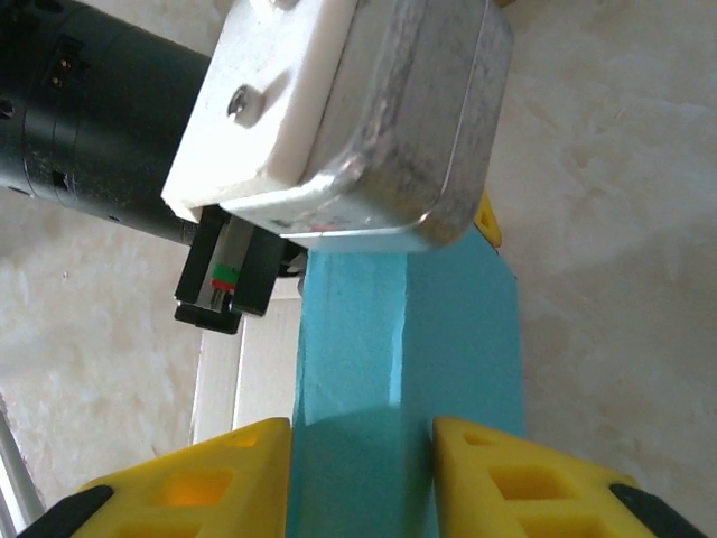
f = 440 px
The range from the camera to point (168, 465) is 7 centimetres.
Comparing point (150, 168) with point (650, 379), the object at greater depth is point (650, 379).
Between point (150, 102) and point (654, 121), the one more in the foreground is point (150, 102).
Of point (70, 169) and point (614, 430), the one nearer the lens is point (70, 169).
